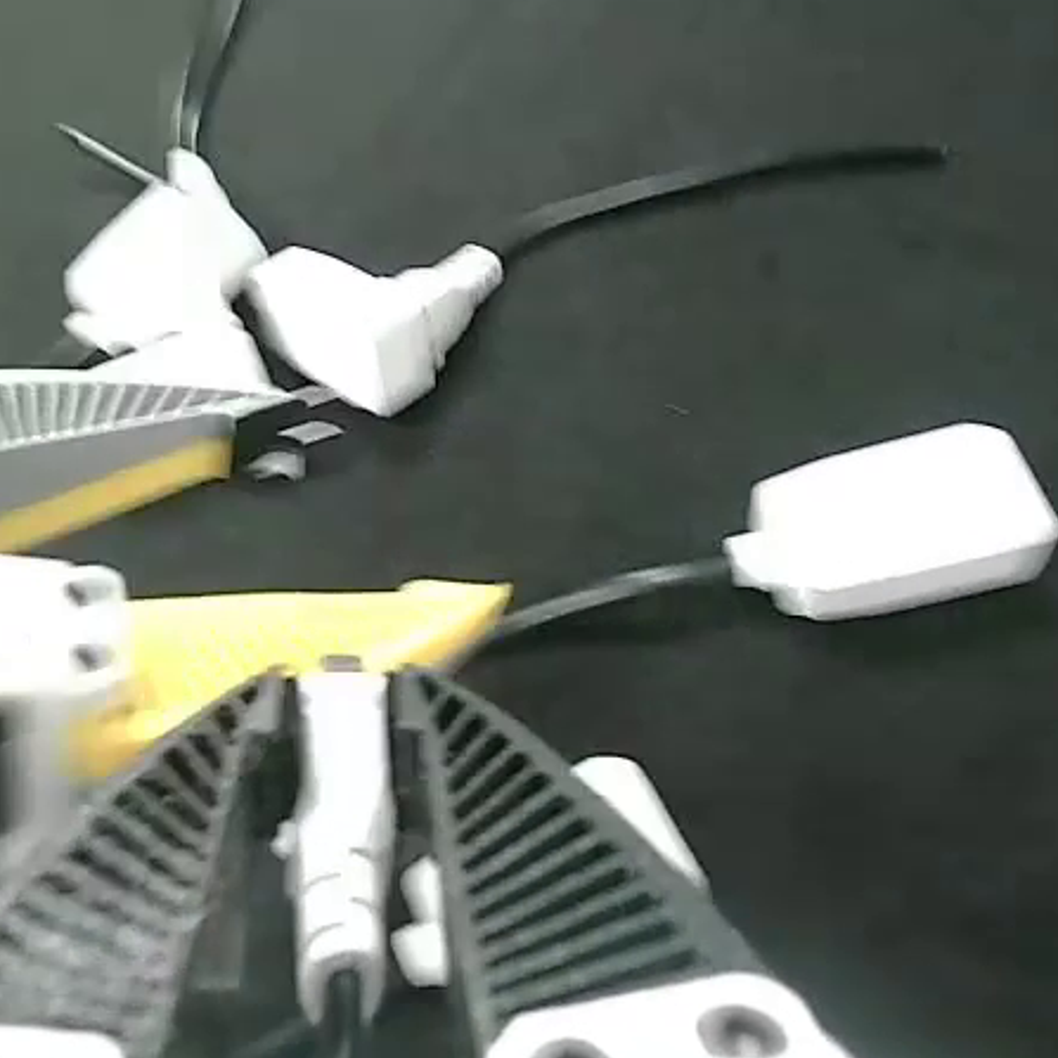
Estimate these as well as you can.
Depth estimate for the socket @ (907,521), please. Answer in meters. The range from the camera to the socket @ (907,521) is 0.219 meters.
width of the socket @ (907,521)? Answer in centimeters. The socket @ (907,521) measures 3.4 centimeters across.
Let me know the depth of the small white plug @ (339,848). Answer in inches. From where the picture was taken, the small white plug @ (339,848) is about 4.4 inches away.
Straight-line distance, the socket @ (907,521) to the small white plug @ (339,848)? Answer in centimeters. In the real scene, the socket @ (907,521) and the small white plug @ (339,848) are separated by 15.6 centimeters, point to point.
